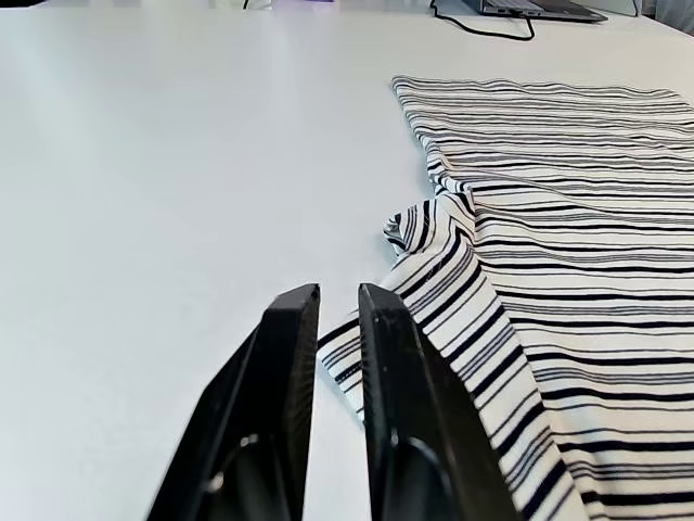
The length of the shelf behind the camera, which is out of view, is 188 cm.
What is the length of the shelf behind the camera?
188 cm
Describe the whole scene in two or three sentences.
A black two-fingered gripper reaches over a smooth white table. On the right lies a white cloth with black stripes, with part of its left edge folded and bunched up. At the top of the view, part of a laptop and a black cable can be seen.
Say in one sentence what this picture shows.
The picture shows an open black gripper above a white table, beside a partly folded striped cloth.
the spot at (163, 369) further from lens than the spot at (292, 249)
no
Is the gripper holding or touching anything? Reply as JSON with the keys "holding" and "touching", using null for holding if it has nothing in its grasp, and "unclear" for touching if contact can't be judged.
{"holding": null, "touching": "unclear"}
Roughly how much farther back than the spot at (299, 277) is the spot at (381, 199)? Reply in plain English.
4.8 cm.
